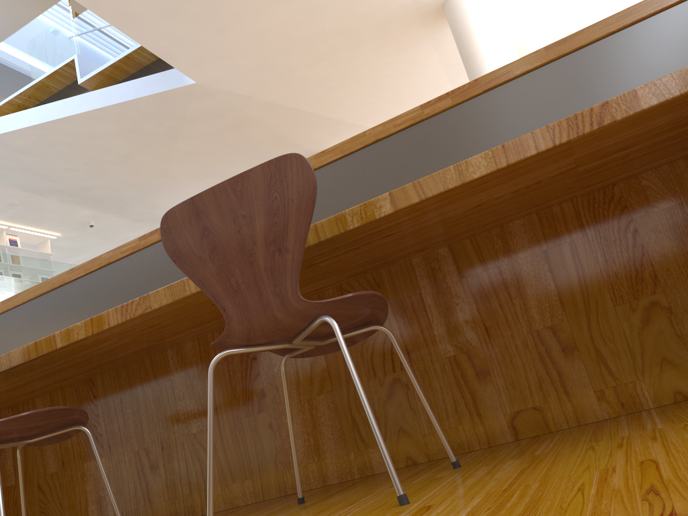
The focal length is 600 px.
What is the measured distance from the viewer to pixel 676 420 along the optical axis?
1106mm

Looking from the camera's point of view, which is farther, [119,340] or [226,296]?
[119,340]

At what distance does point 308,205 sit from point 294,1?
402 centimetres

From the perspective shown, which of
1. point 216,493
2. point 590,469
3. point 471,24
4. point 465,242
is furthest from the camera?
point 471,24

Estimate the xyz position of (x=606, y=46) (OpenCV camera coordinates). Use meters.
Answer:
(0.73, -0.59, 1.65)

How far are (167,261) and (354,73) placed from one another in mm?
4268

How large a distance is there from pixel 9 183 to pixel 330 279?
8.50m

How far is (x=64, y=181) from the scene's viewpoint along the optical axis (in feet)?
28.4

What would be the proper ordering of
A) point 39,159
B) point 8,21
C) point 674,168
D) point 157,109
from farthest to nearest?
1. point 8,21
2. point 39,159
3. point 157,109
4. point 674,168

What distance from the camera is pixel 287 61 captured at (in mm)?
5565

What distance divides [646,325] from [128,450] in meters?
1.70

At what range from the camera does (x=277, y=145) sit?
7566mm

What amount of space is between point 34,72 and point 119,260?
219 inches

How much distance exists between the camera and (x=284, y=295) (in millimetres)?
1183

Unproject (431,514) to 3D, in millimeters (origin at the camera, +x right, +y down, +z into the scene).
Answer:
(123, 359, 835)

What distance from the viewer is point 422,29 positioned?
5383mm

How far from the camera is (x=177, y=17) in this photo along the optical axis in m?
4.64

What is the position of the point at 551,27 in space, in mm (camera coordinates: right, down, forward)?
(1969, -2186, 5660)

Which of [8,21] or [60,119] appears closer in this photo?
[60,119]

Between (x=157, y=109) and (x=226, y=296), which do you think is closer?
(x=226, y=296)

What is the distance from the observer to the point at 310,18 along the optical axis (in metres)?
4.96

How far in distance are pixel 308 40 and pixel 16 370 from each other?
4.22 metres

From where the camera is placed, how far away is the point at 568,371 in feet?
5.02
